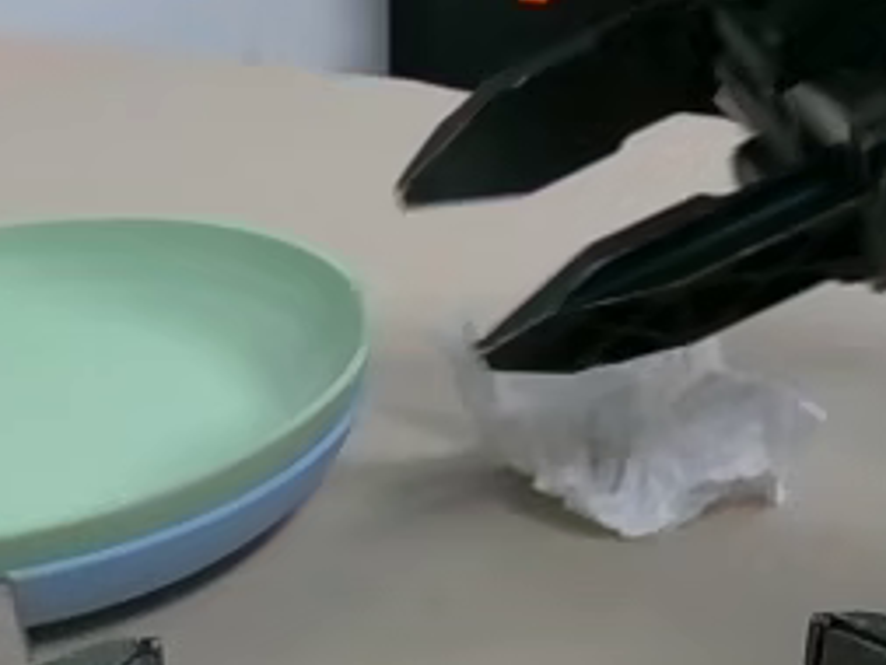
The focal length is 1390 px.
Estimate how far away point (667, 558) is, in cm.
30.0
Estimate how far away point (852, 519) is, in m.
0.32
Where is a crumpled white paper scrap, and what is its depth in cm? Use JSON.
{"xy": [649, 432], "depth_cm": 32.4}
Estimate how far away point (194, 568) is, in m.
0.28
